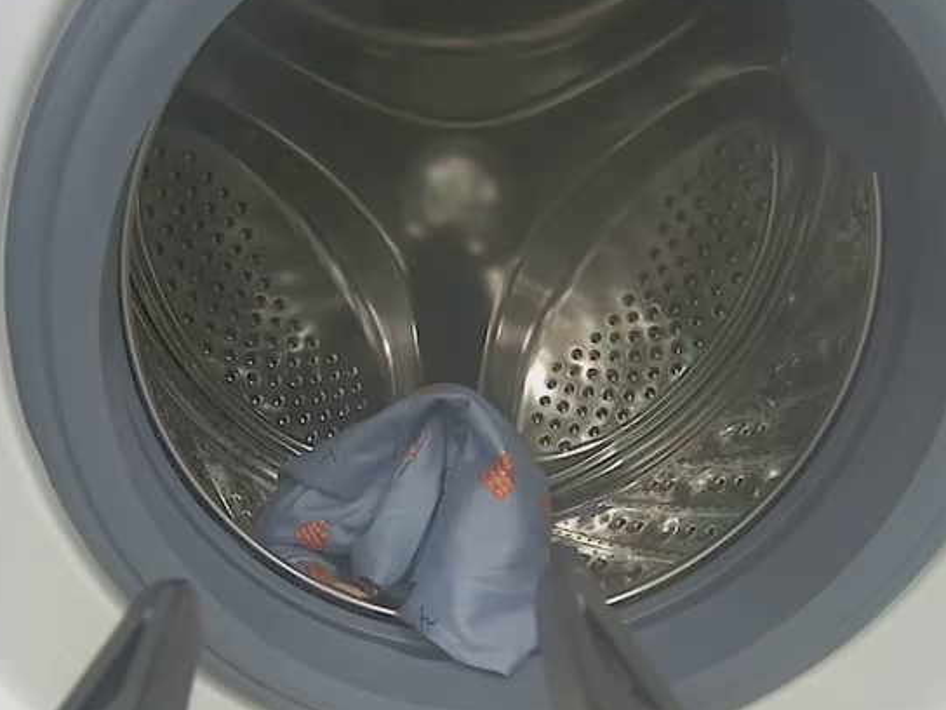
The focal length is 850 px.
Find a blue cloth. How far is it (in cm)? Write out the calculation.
Position in the image: (402, 514)
Edge pixels: (384, 603), (493, 409)
Span in the image = √((493 - 384)² + (603 - 409)²) = 223 px
Actual span ≈ 10.5 cm
Distance = focal length × actual span / span in the image = 850 × 10.5 / 223 = 40.0 cm
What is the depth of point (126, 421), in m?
0.28
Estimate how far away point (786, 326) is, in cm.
57.1
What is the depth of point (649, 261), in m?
0.58
